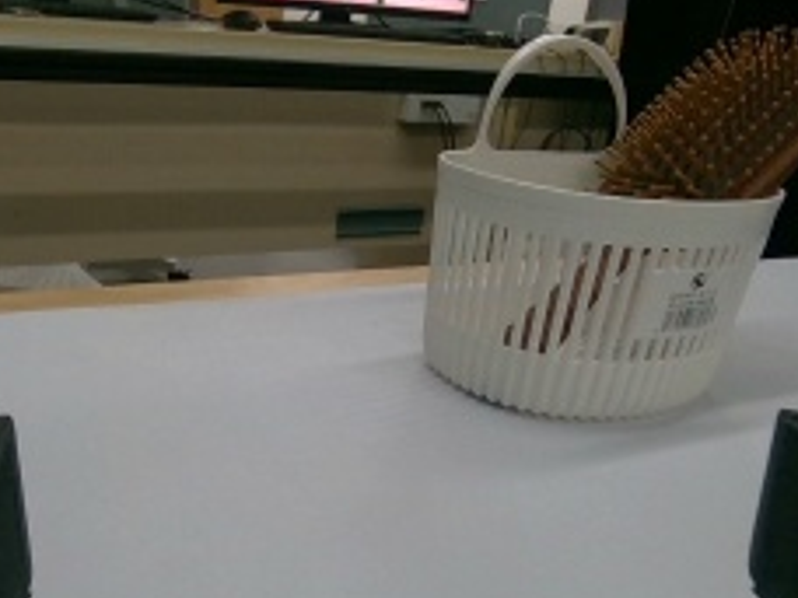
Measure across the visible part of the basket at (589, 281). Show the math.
True size ≈ 14.3 cm
Edge pixels: (438, 181), (741, 299)
Size in the image = √((741 - 438)² + (299 - 181)²) = 325 px
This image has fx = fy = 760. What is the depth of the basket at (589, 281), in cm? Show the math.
Distance from the camera = focal length · true size / size in the image = 760 · 14.3 / 325 = 33.4 cm
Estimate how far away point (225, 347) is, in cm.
38.9
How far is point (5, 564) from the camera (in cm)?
8.3
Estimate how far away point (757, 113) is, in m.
0.351
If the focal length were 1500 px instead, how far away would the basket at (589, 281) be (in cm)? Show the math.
Distance from the camera = focal length · true size / size in the image = 1500 · 14.3 / 325 = 66.0 cm
